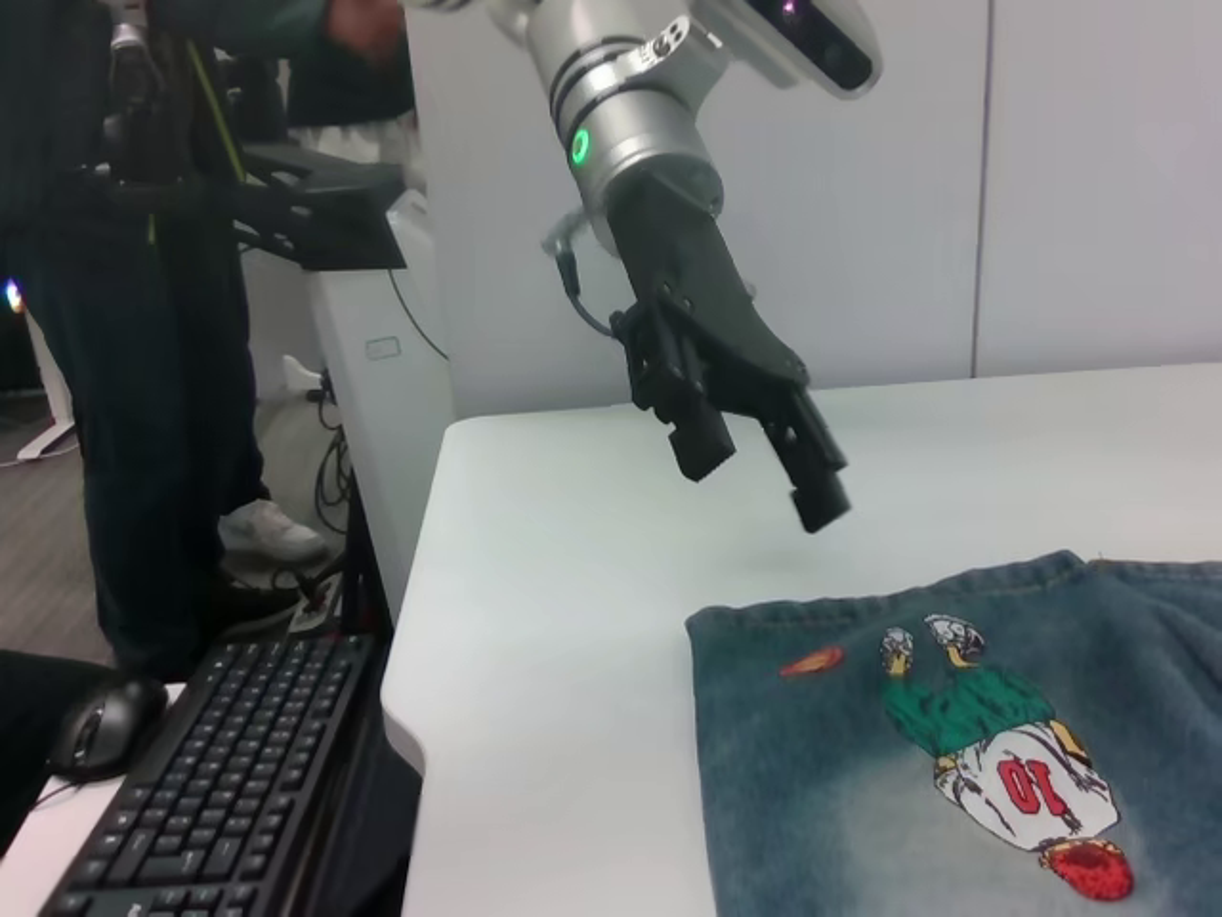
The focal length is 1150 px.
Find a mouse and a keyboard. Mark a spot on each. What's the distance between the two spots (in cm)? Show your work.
Mouse: at (107, 726), depth ≈ 79.1 cm
Keyboard: at (201, 835), depth ≈ 69.3 cm
Offset across the image ≈ 10.7 cm
Depth offset = 79.1 - 69.3 = 9.8 cm
Distance = sqrt(offset across the image^2 + depth offset^2) = sqrt(10.7^2 + 9.8^2) = 14.5 cm
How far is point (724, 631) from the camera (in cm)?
50.6
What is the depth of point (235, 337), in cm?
163.3
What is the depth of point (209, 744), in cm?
78.3
